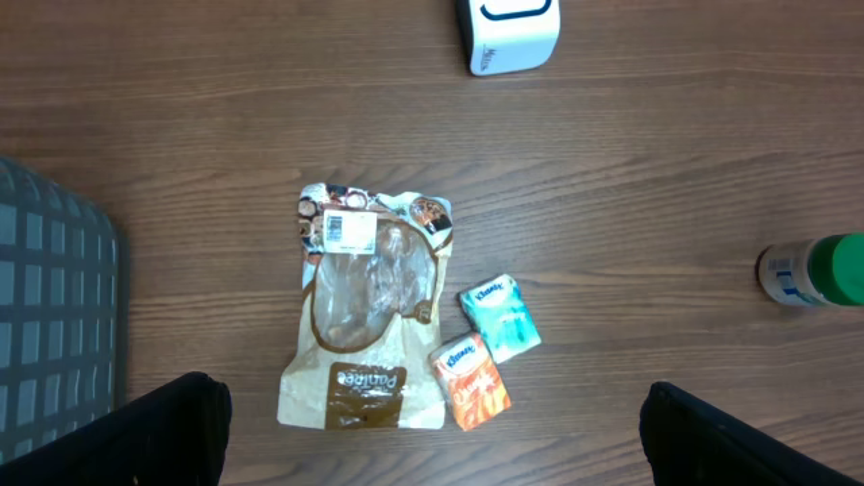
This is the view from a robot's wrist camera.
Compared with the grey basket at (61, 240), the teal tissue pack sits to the right in the photo.
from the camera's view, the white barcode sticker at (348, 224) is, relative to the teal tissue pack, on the left.
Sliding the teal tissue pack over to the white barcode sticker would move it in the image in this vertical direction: up.
